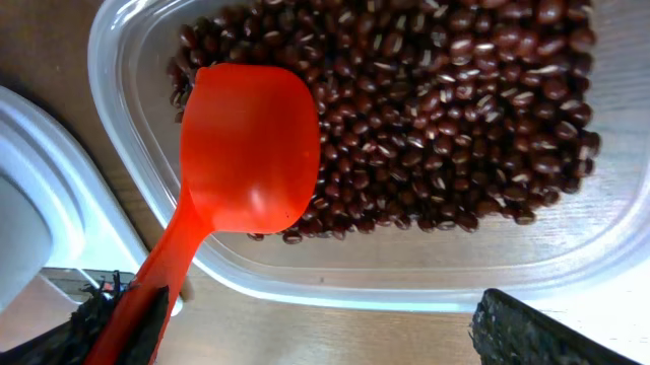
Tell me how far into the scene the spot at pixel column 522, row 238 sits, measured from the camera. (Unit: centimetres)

approx. 16.6 cm

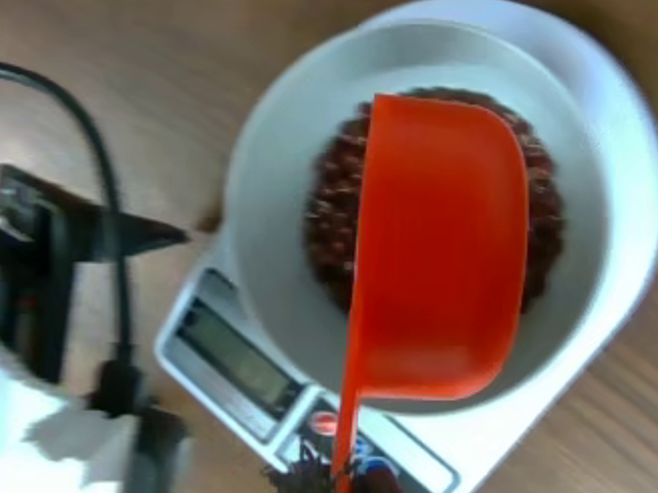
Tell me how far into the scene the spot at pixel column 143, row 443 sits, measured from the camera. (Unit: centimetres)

approx. 20.6 cm

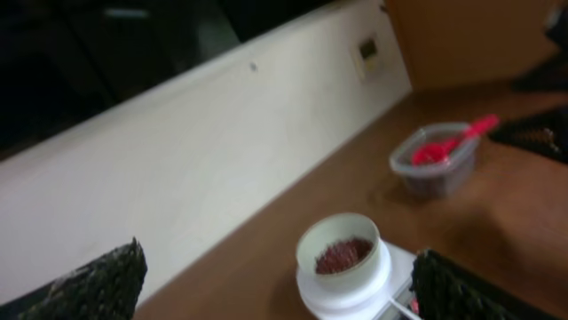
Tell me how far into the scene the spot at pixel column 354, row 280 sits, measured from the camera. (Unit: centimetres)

approx. 36.3 cm

